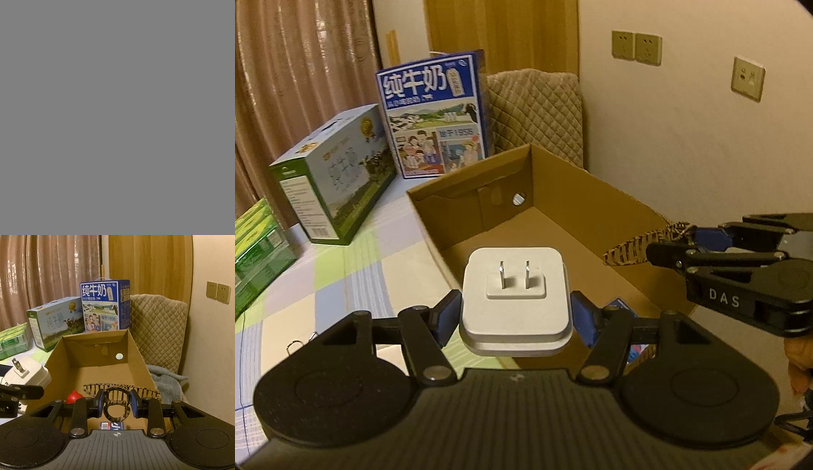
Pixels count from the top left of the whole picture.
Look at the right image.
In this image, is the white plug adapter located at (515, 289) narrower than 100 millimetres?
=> Yes
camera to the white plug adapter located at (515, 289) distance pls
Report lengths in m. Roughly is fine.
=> Approx. 0.13 metres
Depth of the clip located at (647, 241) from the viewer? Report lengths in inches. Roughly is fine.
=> Approx. 8 inches
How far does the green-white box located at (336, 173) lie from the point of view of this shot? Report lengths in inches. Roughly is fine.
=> Approx. 17 inches
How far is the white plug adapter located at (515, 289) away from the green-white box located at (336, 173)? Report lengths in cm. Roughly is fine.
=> Approx. 47 centimetres
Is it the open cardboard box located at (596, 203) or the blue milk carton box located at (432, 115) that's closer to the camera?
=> The open cardboard box
